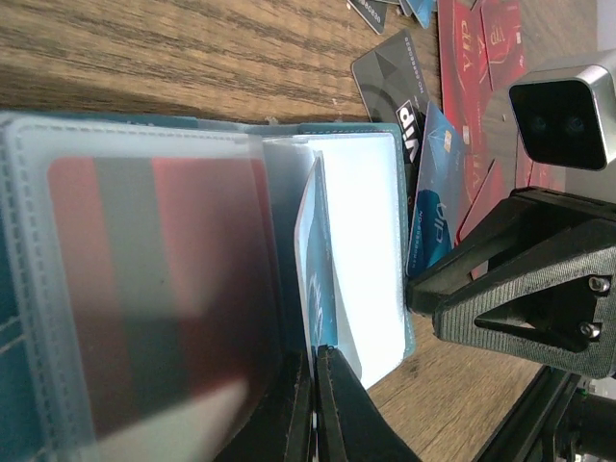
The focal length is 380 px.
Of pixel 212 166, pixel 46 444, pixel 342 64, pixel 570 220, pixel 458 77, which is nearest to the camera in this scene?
pixel 46 444

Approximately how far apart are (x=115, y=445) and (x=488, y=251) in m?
0.16

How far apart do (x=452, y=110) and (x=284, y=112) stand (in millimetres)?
128

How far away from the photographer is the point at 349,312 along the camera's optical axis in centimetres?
13.0

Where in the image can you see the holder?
(343, 128)

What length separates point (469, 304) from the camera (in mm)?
148

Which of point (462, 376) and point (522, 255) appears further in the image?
point (462, 376)

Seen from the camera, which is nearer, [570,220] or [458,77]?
[570,220]

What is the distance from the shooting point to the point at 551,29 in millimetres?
373

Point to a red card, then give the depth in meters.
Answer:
(192, 269), 0.091 meters

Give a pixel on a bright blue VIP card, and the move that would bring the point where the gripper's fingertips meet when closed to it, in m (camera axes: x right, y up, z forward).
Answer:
(313, 260), offset (0.000, 0.028, 0.008)

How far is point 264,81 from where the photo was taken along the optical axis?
0.383ft

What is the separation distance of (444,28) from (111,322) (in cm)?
21.3

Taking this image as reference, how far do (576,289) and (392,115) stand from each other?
10.7 cm

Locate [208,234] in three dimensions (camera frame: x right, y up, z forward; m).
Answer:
(-0.026, 0.000, 0.094)

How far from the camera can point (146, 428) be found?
0.267ft

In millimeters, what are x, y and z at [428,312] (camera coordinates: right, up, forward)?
(54, -36, 173)

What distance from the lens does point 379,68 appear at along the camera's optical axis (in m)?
0.16

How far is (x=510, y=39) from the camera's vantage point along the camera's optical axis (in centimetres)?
28.2

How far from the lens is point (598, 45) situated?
0.57 meters
